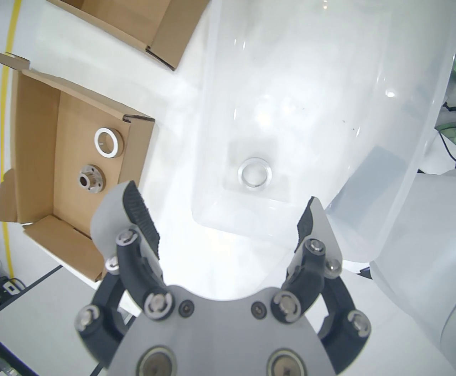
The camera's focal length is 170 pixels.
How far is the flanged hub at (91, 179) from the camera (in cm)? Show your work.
True span ≈ 5.6 cm
Opposite edges: (91, 164), (91, 193)
Span in the image = 193 - 164 = 29 px
Distance from the camera = focal length · true span / span in the image = 170 · 5.6 / 29 = 32.8 cm
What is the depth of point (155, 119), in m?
0.267
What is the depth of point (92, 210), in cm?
35.1
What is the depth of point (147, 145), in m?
0.278
